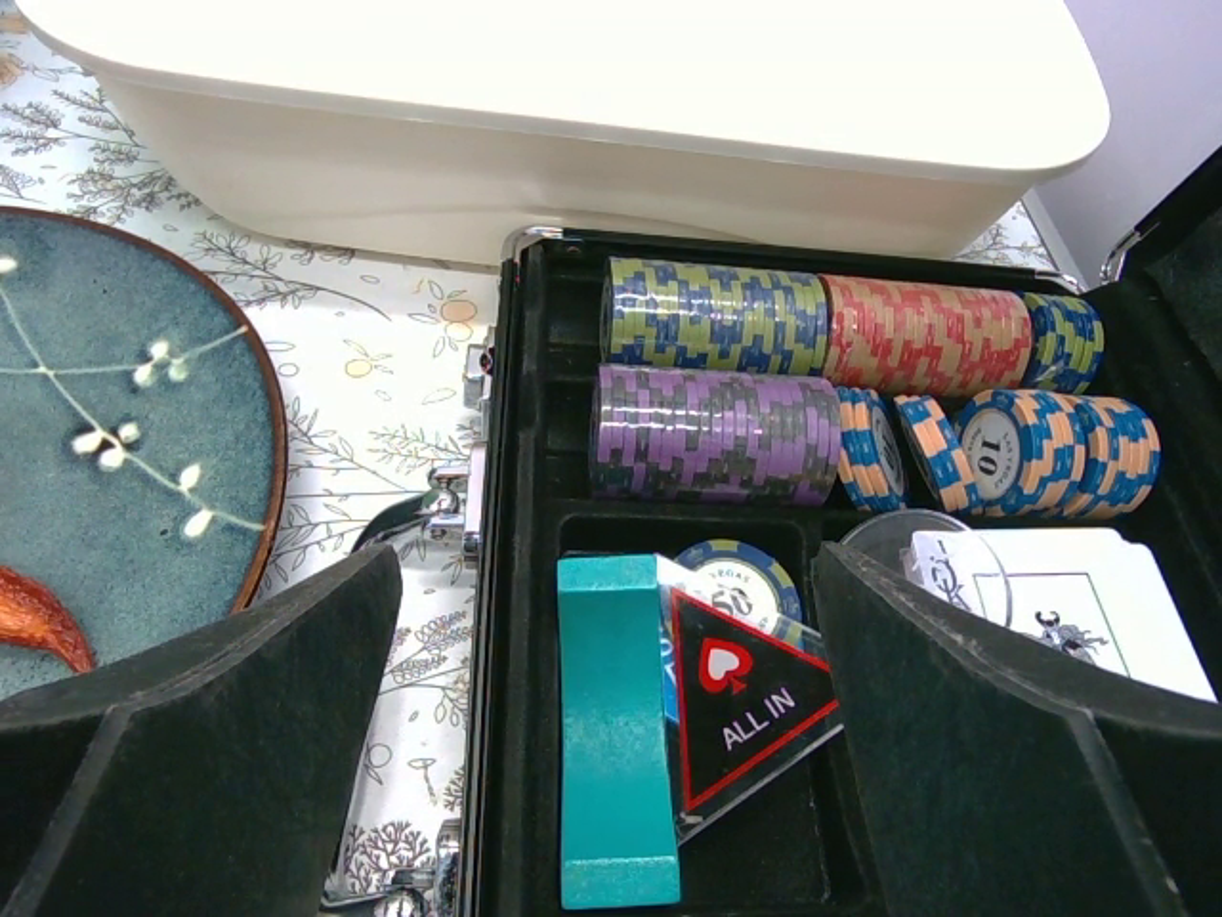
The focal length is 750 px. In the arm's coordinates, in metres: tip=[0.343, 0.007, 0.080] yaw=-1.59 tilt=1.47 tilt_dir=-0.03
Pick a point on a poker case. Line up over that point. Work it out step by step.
Poker case: pixel (795, 851)
Going straight down, the gripper lands at: (586, 633)
Gap right in the picture ≈ 0.055 m
Gap up in the picture ≈ -0.043 m
Picture right, in the arm's axes = (cos(yaw), sin(yaw)) = (cos(-1.59), sin(-1.59)) = (-0.019, -1.000)
Picture up, in the arm's axes = (-sin(yaw), cos(yaw)) = (1.000, -0.019)
Move = gap right × picture right + gap up × picture up = 0.055 × (-0.019, -1.000) + (-0.043) × (1.000, -0.019) = (-0.044, -0.054) m
Goal = tip + move = (0.343, 0.007) + (-0.044, -0.054) = (0.299, -0.047) m
Length of the move = √((-0.044)² + (-0.054)²) = 0.070 m
Lined up to begin with (within 0.02 m)? 0.070 ≥ 0.02, so no
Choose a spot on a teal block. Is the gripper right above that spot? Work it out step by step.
Teal block: pixel (617, 816)
Going straight down, the gripper lands at: (586, 633)
Gap right in the picture ≈ 0.009 m
Gap up in the picture ≈ -0.040 m
Picture right, in the arm's axes = (cos(yaw), sin(yaw)) = (cos(-1.59), sin(-1.59)) = (-0.019, -1.000)
Picture up, in the arm's axes = (-sin(yaw), cos(yaw)) = (1.000, -0.019)
Move = gap right × picture right + gap up × picture up = 0.009 × (-0.019, -1.000) + (-0.040) × (1.000, -0.019) = (-0.040, -0.008) m
Goal = tip + move = (0.343, 0.007) + (-0.040, -0.008) = (0.303, -0.001) m
Length of the move = √((-0.040)² + (-0.008)²) = 0.041 m
Lined up (within 0.02 m)? 0.041 ≥ 0.02, so no
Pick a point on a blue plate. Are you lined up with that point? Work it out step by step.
Blue plate: pixel (146, 533)
Going straight down, the gripper lands at: (586, 633)
Gap right in the picture ≈ -0.117 m
Gap up in the picture ≈ 0.028 m
Picture right, in the arm's axes = (cos(yaw), sin(yaw)) = (cos(-1.59), sin(-1.59)) = (-0.019, -1.000)
Picture up, in the arm's axes = (-sin(yaw), cos(yaw)) = (1.000, -0.019)
Move = gap right × picture right + gap up × picture up = -0.117 × (-0.019, -1.000) + 0.028 × (1.000, -0.019) = (0.030, 0.116) m
Goal = tip + move = (0.343, 0.007) + (0.030, 0.116) = (0.373, 0.123) m
Length of the move = √(0.030² + 0.116²) = 0.120 m
Lined up (within 0.02 m)? 0.120 ≥ 0.02, so no
